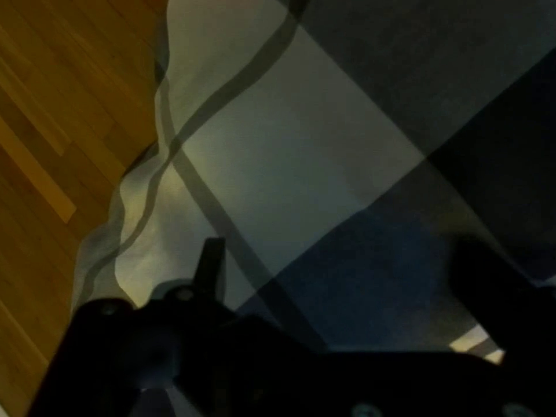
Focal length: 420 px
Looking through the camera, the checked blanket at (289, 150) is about 17.7 centimeters away.
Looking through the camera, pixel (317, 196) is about 17.1 centimeters away.
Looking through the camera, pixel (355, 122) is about 16.6 centimeters away.
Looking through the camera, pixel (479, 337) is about 15.3 centimeters away.
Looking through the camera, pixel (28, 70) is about 108.3 centimeters away.
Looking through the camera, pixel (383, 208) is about 16.2 centimeters away.
